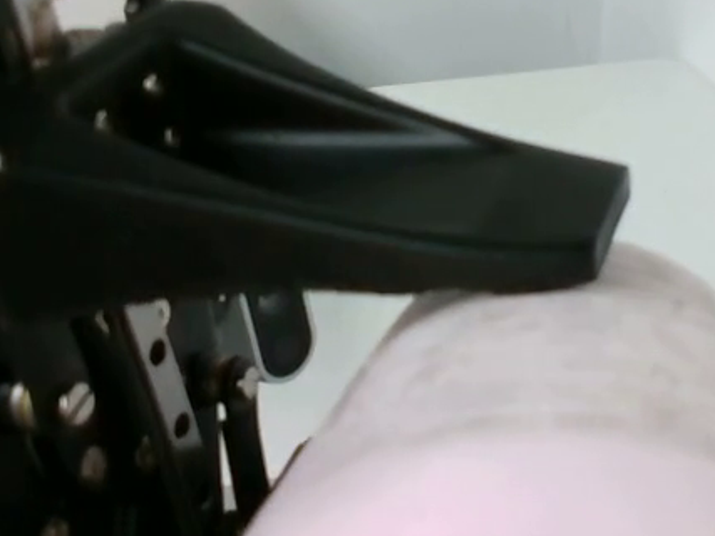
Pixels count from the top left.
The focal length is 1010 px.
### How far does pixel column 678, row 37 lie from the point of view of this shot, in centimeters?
94.6 centimeters

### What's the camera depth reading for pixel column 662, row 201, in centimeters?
75.3 centimeters

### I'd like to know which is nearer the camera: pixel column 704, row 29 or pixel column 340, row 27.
Pixel column 704, row 29

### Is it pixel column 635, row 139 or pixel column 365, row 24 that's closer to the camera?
Pixel column 635, row 139

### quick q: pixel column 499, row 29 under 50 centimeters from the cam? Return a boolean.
False

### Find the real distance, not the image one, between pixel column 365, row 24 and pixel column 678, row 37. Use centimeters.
31.1 centimeters

